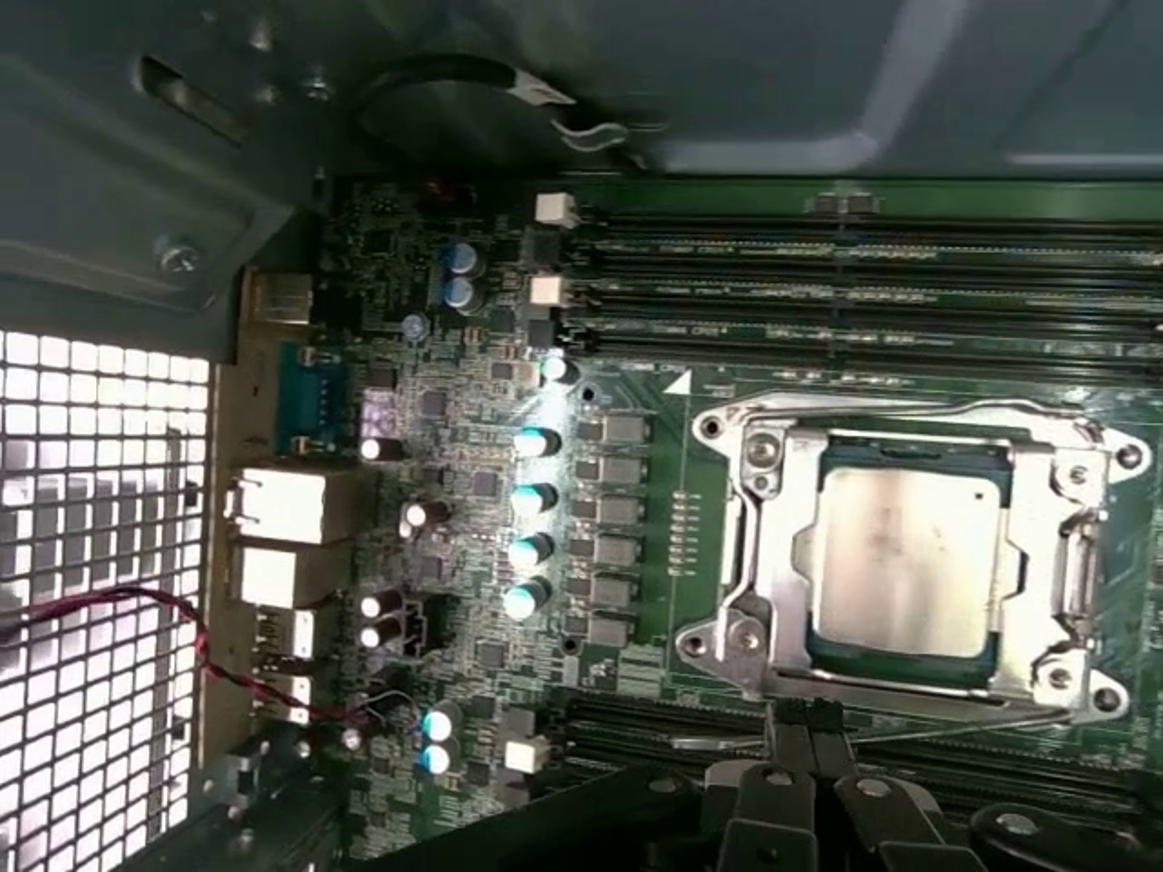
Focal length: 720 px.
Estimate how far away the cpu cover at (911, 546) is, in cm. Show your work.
Real size ≈ 7.5 cm
Endpoints: (894, 712), (927, 401)
Size in pixels = √((927 − 894)² + (712 − 401)²) = 313 px
Depth = focal length × real size ÷ size in pixels = 720 × 7.5 ÷ 313 = 17.3 cm
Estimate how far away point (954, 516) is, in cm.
16.3
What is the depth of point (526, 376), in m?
0.189
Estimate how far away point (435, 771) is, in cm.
19.0
